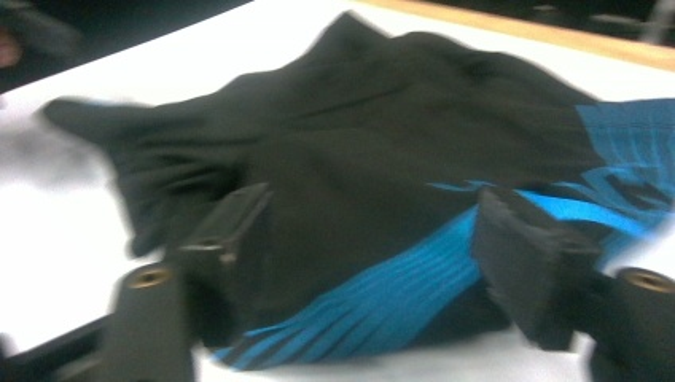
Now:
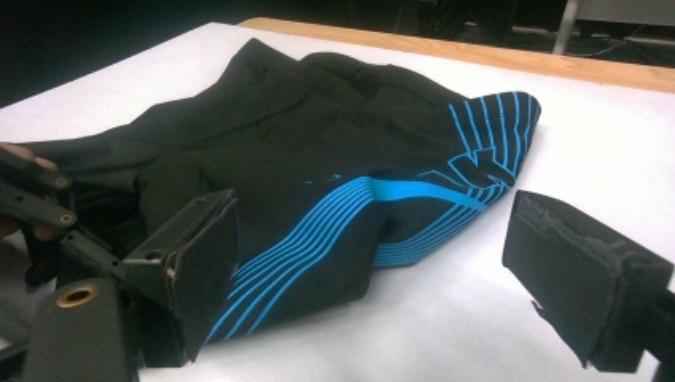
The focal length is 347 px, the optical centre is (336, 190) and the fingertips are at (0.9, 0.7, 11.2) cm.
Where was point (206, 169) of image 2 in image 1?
[310, 154]
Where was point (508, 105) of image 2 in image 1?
[660, 115]
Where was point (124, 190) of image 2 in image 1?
[223, 168]
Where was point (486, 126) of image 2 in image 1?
[629, 136]
